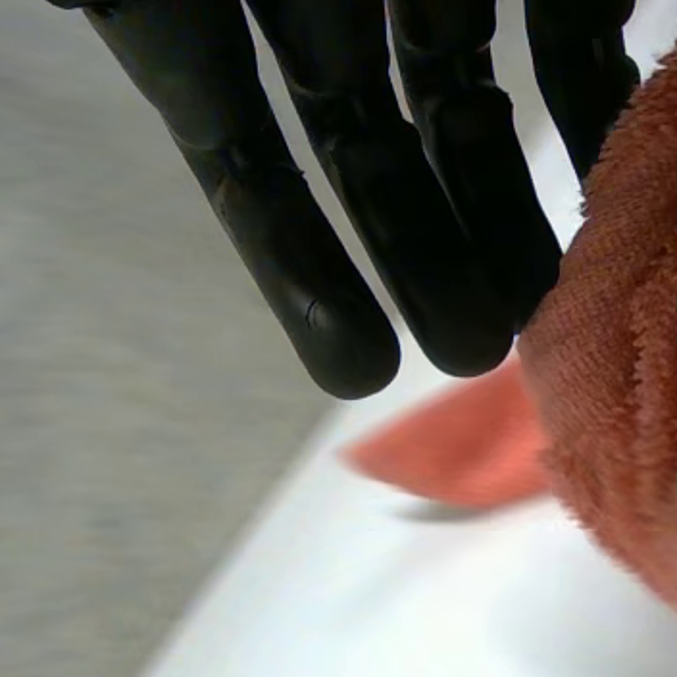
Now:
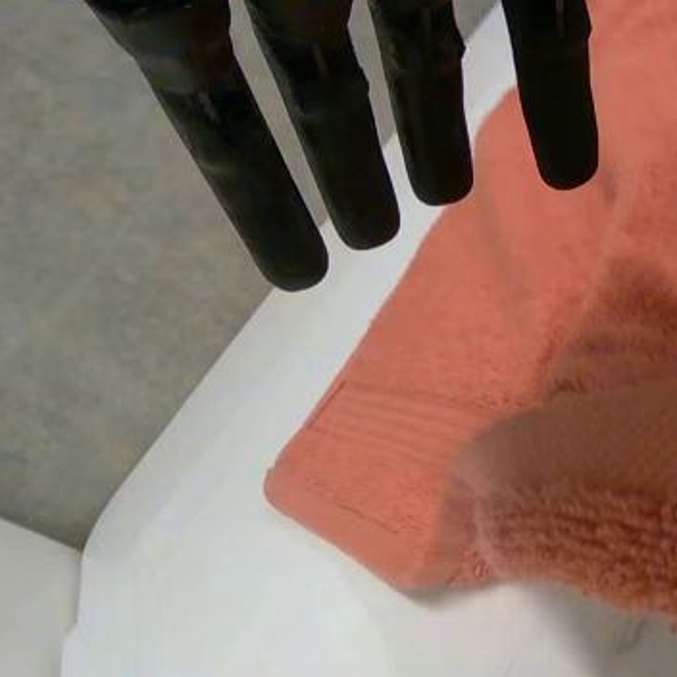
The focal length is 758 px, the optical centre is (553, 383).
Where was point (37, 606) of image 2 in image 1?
out of view
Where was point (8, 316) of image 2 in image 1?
out of view
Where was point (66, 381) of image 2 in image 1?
out of view
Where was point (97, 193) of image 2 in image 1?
out of view
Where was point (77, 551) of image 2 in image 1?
out of view
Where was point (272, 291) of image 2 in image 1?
[152, 667]
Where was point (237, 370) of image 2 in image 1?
out of view
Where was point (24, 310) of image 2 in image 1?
out of view
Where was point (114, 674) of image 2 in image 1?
out of view
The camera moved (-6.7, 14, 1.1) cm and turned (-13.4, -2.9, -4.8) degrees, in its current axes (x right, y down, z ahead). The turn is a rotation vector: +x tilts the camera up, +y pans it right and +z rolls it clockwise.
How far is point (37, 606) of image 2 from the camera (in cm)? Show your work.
Match in image 1: out of view, so can't triangulate
Depth ≈ 52.0 cm
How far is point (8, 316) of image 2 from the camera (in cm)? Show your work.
Match in image 1: out of view, so can't triangulate
Depth ≈ 58.4 cm
